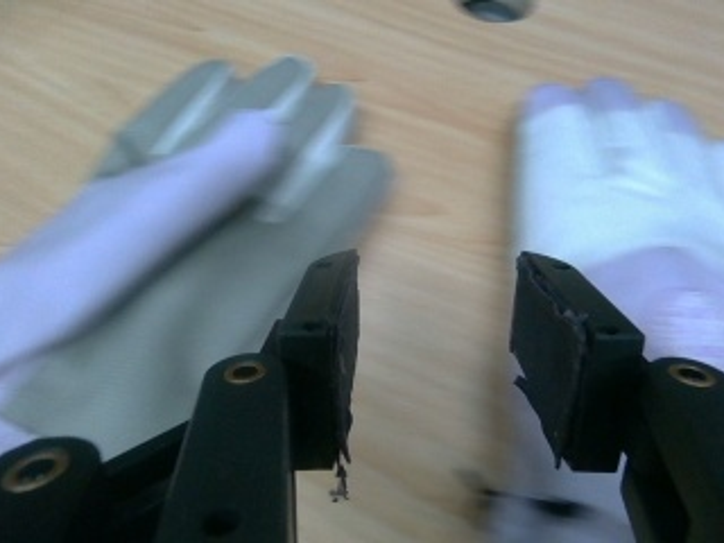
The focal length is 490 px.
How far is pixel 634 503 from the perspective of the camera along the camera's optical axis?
2.60 inches

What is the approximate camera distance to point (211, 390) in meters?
0.064

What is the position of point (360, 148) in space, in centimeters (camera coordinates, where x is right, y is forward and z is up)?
(0.0, 21.7, 5.4)

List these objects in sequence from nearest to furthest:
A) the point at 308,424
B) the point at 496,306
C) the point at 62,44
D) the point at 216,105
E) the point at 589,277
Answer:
the point at 308,424, the point at 589,277, the point at 496,306, the point at 216,105, the point at 62,44

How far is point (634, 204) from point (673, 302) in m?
0.041

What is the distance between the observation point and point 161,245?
16.6cm

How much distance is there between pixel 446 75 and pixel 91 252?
195 mm

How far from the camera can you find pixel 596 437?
0.241 ft

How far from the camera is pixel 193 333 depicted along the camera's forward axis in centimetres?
16.4

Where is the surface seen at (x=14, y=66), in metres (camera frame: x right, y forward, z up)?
(-0.181, 0.265, 0.107)

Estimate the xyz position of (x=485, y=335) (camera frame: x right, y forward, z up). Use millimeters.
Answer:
(49, 193, -26)

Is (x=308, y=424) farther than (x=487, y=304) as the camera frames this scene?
No

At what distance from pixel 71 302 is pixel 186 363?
0.130 ft

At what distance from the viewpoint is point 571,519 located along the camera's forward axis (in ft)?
0.391

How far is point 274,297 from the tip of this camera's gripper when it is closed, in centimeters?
8.0

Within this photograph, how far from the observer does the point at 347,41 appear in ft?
0.909

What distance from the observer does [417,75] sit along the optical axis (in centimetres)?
26.4

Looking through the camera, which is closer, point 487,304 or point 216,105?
point 487,304

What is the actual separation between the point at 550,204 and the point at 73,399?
0.173 meters

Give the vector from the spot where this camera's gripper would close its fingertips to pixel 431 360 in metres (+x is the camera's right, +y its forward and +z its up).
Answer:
(0.012, 0.076, -0.028)

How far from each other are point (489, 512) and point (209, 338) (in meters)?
0.110

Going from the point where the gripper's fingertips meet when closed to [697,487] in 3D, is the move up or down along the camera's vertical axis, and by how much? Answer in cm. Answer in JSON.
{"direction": "down", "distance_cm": 1.7}

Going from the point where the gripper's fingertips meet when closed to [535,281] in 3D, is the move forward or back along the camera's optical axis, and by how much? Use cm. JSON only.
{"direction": "back", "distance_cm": 2.3}

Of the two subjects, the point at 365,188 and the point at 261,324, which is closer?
the point at 261,324

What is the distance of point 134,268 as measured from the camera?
0.163m

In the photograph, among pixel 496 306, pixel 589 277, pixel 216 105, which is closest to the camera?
pixel 589 277
